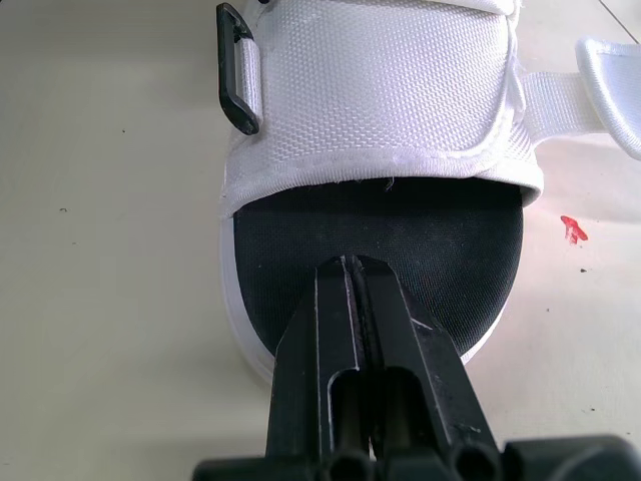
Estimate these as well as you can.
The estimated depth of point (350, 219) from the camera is 0.11 m.
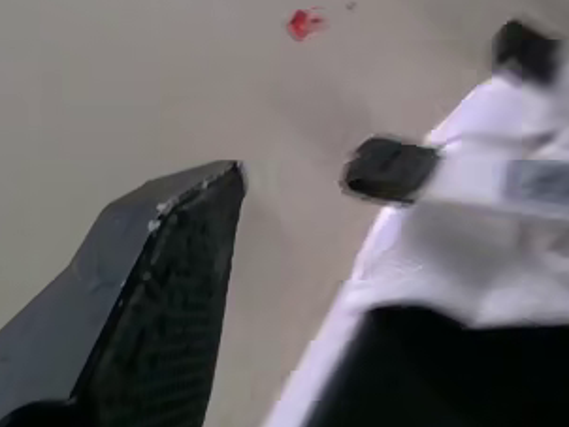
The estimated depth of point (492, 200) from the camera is 0.15 m.
